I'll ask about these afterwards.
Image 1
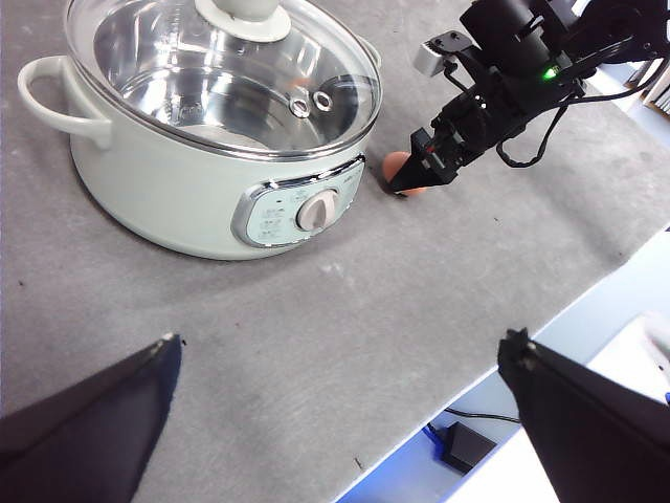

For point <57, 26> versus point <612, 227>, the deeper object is point <612, 227>.
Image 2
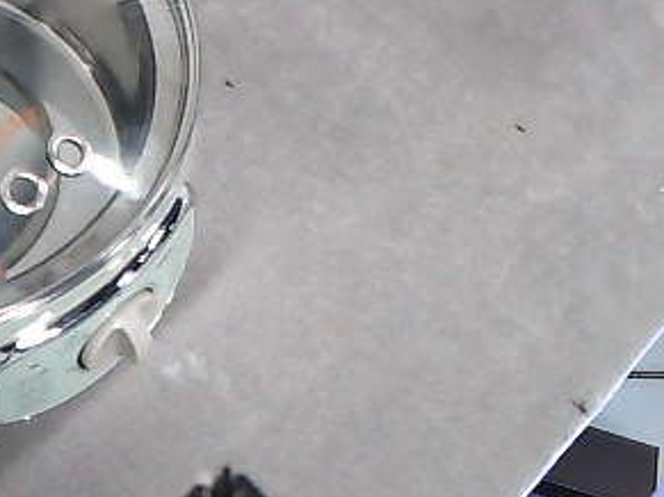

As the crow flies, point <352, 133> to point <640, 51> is 19 centimeters.
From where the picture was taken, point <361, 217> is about 55 centimeters away.
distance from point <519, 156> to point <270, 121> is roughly 14 centimeters
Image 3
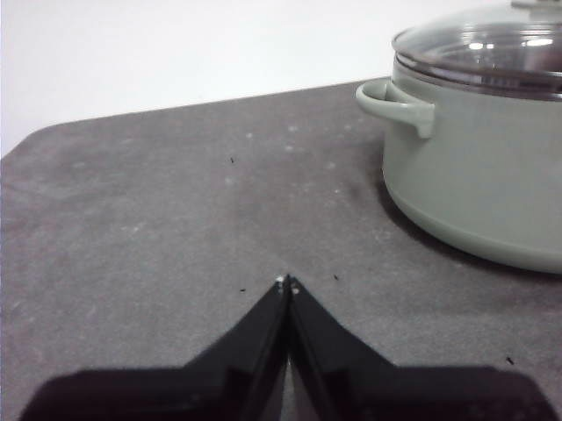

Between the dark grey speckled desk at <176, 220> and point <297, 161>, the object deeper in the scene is point <297, 161>.
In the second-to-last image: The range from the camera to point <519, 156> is 59 centimeters.
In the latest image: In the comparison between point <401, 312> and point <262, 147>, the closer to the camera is point <401, 312>.
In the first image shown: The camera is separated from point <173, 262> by 40 centimeters.
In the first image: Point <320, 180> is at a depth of 35 centimeters.
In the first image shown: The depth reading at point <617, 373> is 48 centimeters.
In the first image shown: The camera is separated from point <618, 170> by 76 centimeters.
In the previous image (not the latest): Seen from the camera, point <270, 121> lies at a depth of 56 centimeters.
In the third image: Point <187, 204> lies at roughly 42 centimeters from the camera.
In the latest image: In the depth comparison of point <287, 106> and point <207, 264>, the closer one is point <207, 264>.
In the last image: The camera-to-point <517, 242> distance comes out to 26 centimeters.
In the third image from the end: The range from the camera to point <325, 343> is 40 centimeters.
